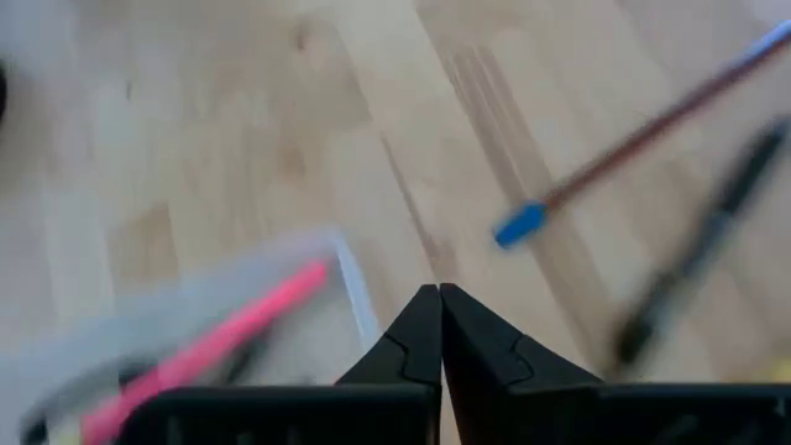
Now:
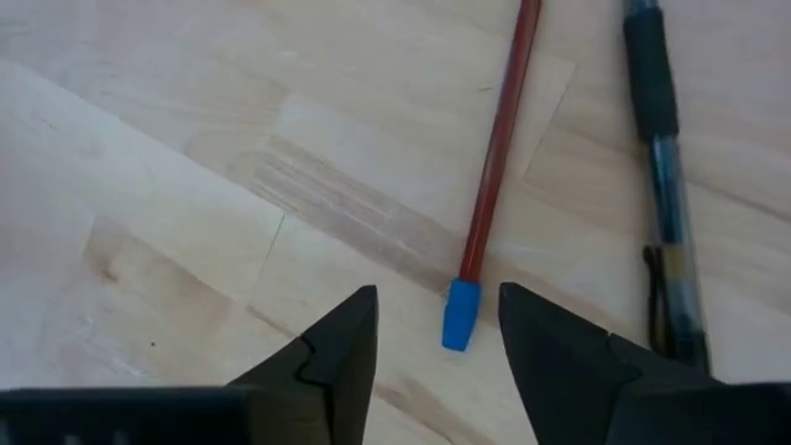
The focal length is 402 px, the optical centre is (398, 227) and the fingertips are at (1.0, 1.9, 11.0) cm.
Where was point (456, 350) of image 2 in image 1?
[499, 243]
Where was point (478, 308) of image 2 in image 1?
[530, 231]
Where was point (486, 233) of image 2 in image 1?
[574, 190]
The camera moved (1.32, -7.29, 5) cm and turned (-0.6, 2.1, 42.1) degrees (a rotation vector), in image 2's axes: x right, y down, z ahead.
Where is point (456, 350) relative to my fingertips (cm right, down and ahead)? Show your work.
Match in image 1: (499, 243)
Lens distortion: small
Corrected for the turn = (499, 243) rotated by (0.6, -2.1, -42.1) degrees = (468, 173)
Shift in y = 173 − 350 = -177 px
Pixels from centre = 173 − 227 = -54 px
Depth = (focal length × move down − pixels from centre × move ahead) ÷ shift = (402 × (-7.29) − (-54) × 5) ÷ (-177) = (-2930.58 − (-270)) ÷ (-177) = -2660.58 ÷ (-177) = 15.0 cm
Right of the camera = (x − centre x) × depth ÷ focal length = (456 − 398) × 15.0 ÷ 402 = 2.2 cm
Down from the camera = (y − centre y) × depth ÷ focal length = (350 − 227) × 15.0 ÷ 402 = 4.6 cm
From the fingertips = (right, down, depth) − fingertips = (2.2, 4.6, 15.0) − (1.0, 1.9, 11.0) = (1.2, 2.7, 4.0) cm
Would closing now pinch that exact spot? no
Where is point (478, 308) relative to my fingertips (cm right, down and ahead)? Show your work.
Match in image 1: (530, 231)
Lens distortion: small
Corrected for the turn = (530, 231) rotated by (0.6, -2.1, -42.1) degrees = (483, 144)
Shift in y = 144 − 308 = -164 px
Pixels from centre = 144 − 227 = -83 px
Depth = (focal length × move down − pixels from centre × move ahead) ÷ shift = (402 × (-7.29) − (-83) × 5) ÷ (-164) = (-2930.58 − (-415)) ÷ (-164) = -2515.58 ÷ (-164) = 15.3 cm
Right of the camera = (x − centre x) × depth ÷ focal length = (478 − 398) × 15.3 ÷ 402 = 3.0 cm
Down from the camera = (y − centre y) × depth ÷ focal length = (308 − 227) × 15.3 ÷ 402 = 3.1 cm
From the fingertips = (right, down, depth) − fingertips = (3.0, 3.1, 15.3) − (1.0, 1.9, 11.0) = (2.0, 1.2, 4.3) cm
Would closing now pinch that exact spot? no
